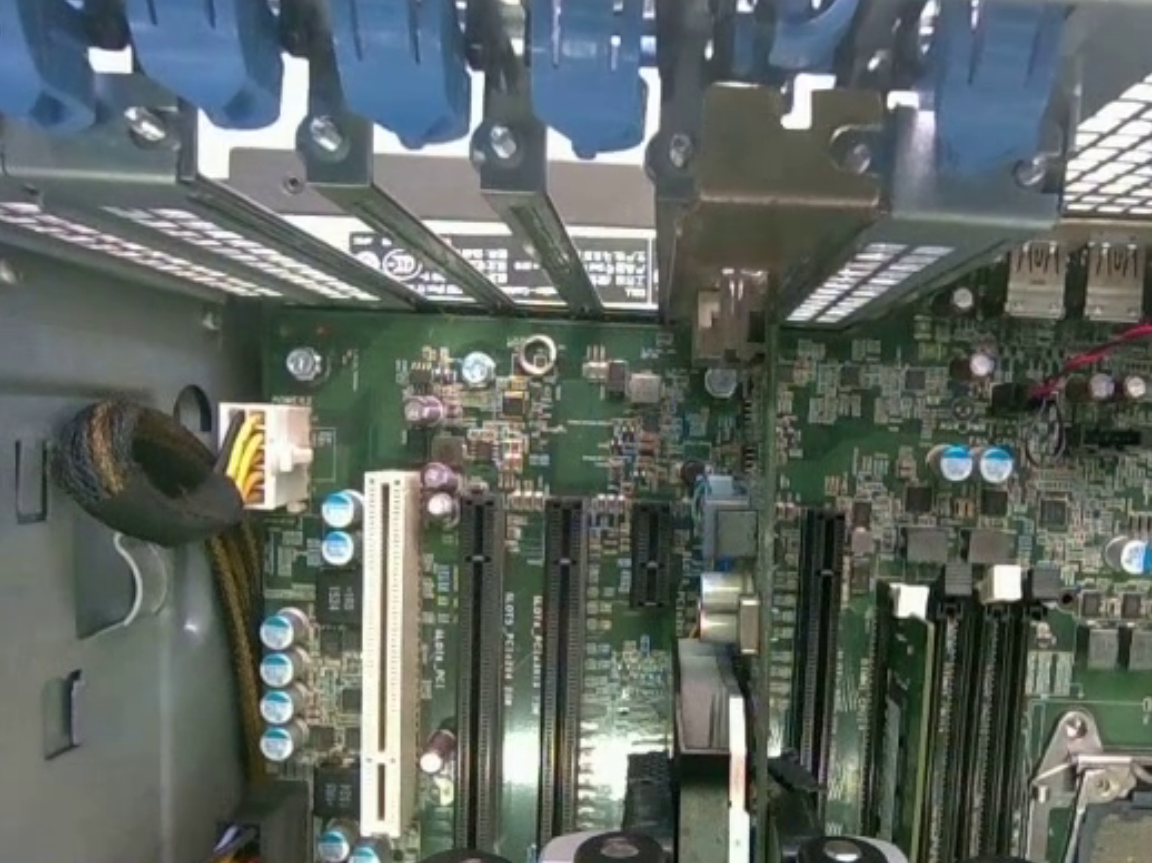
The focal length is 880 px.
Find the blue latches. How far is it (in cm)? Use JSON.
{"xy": [390, 56], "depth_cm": 8.6}
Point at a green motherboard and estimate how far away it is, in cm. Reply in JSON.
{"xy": [568, 410], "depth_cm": 21.1}
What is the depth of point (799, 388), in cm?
21.2
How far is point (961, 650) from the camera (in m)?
0.214
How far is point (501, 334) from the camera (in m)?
0.210
